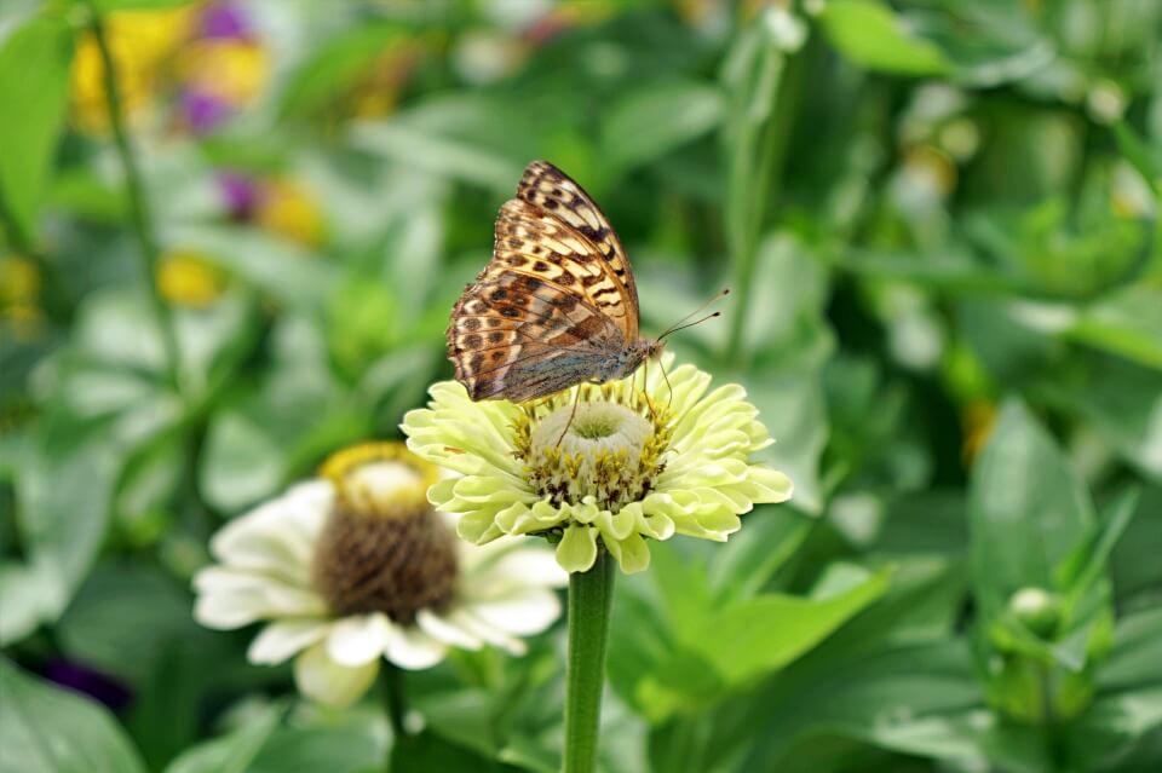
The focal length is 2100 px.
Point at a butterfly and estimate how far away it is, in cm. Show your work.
Location: (548, 299)
Edges: (522, 401), (575, 183)
Apparent span = √((575 - 522)² + (401 - 183)²) = 224 px
Physical span ≈ 3.5 cm
Distance from the camera = focal length · physical span / apparent span = 2100 · 3.5 / 224 = 32.8 cm
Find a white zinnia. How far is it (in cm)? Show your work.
Location: (368, 636)
Edges: (194, 578), (557, 607)
Apparent span = √((557 - 194)² + (607 - 578)²) = 364 px
Physical span ≈ 6.4 cm
Distance from the camera = focal length · physical span / apparent span = 2100 · 6.4 / 364 = 36.9 cm
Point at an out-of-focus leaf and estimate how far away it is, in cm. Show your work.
Location: (1022, 511)
Edges: (993, 617), (1027, 409)
Apparent span = √((1027 - 993)² + (617 - 409)²) = 211 px
Physical span ≈ 3.8 cm
Distance from the camera = focal length · physical span / apparent span = 2100 · 3.8 / 211 = 37.8 cm
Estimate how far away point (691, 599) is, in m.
0.359
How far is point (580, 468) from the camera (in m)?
0.314
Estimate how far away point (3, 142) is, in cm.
43.5
